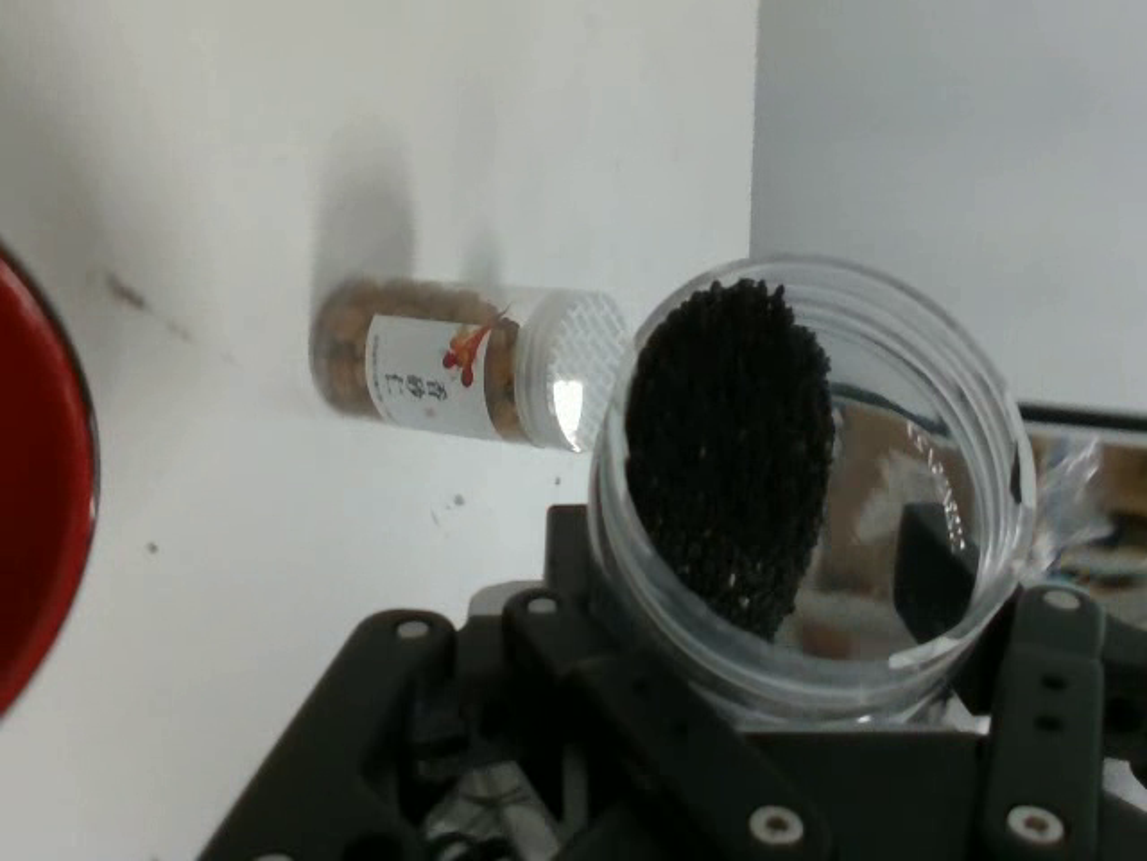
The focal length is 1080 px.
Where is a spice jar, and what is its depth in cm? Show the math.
Pixel: (463, 359)
Opposite edges: (456, 435), (476, 285)
Apparent size = √((476 - 456)² + (435 - 285)²) = 151 px
Physical size ≈ 6.0 cm
Distance = focal length · physical size / apparent size = 1080 · 6.0 / 151 = 42.9 cm
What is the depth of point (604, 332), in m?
0.425
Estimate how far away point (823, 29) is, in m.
0.908
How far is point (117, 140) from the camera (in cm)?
36.4
